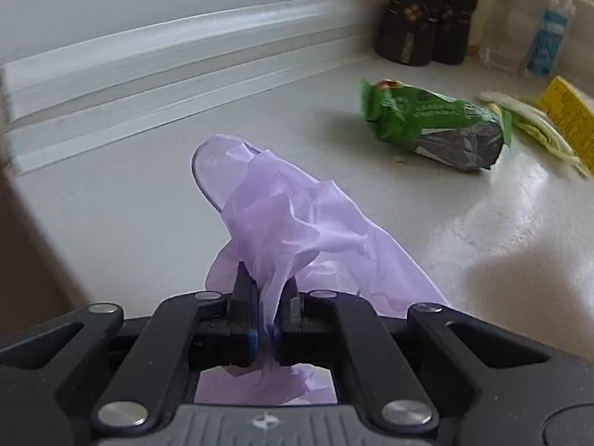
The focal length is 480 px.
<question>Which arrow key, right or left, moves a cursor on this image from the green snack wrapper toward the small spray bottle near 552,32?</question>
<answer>Right.</answer>
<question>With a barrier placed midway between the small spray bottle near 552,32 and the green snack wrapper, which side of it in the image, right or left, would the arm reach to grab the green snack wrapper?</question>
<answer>Left.</answer>
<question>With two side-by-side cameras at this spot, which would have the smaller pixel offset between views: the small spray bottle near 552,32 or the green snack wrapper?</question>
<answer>The small spray bottle.</answer>
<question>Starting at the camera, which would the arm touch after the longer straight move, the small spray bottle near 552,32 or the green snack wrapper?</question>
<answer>The small spray bottle.</answer>
